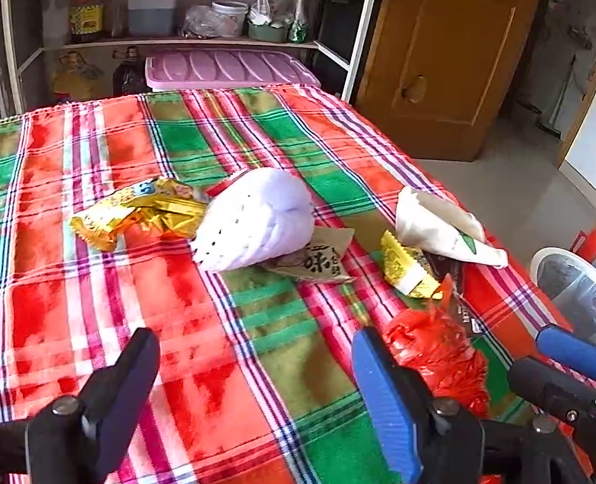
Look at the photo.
From where the camera stands, is the gold wrapper located at (135,220) or the pink-lidded box located at (230,68) closer?
gold wrapper
Work out how far the crumpled red plastic bag located at (432,352) is from the camera's viewpoint. [inches] Digits only.
6.3
I want to know how far the beige paper bag located at (442,224) is from the camera. [inches] Digits only.
9.3
The wooden door located at (464,9) is how far from the camera (inches)? Digits only.
41.6
What is the true 3D distance from the wooden door located at (464,9) to the gold wrapper located at (135,220) (inches)? Digits only.
56.0
For this image, is the brown wrapper located at (318,258) less than 20 inches away from the camera?
yes
How far does the camera sit from the small yellow wrapper located at (407,266) (inches)? Digits only.
8.7
How far apart, point to point, are the crumpled red plastic bag located at (432,352) and the spot at (406,79) (inches)? Digits only.
51.1
